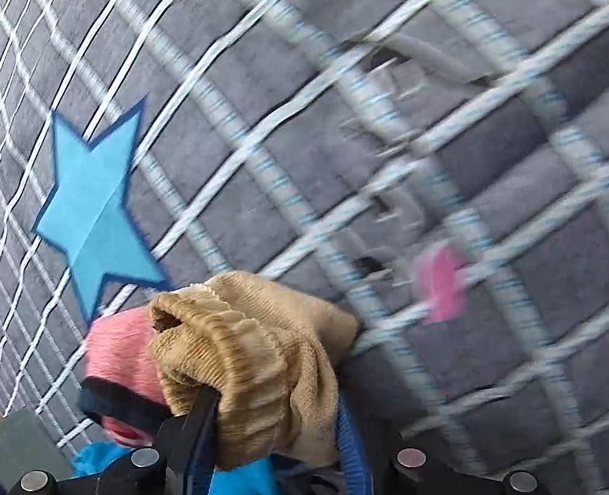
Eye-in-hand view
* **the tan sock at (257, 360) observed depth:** 4.1 inches.
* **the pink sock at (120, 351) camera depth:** 5.5 inches.
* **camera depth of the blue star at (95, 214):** 6.7 inches.
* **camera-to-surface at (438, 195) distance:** 4.1 inches.
